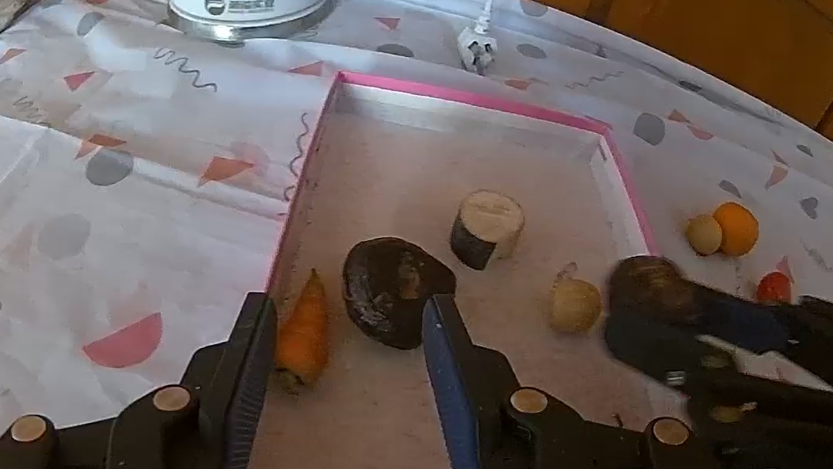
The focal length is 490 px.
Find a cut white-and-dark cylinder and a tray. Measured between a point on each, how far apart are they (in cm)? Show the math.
Cut white-and-dark cylinder: pixel (488, 230), depth ≈ 21.9 cm
Tray: pixel (462, 97), depth ≈ 29.8 cm
Offset in the image plane ≈ 7.5 cm
Depth offset = 29.8 - 21.9 = 7.9 cm
Straight-line distance = sqrt(offset in the image plane^2 + depth offset^2) = sqrt(7.5^2 + 7.9^2) = 10.9 cm
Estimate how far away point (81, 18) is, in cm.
38.2
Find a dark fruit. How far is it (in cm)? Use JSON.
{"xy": [395, 287], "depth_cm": 18.7}
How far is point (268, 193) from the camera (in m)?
0.257
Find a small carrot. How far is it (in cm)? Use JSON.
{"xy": [306, 327], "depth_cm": 17.9}
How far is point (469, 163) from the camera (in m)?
0.288
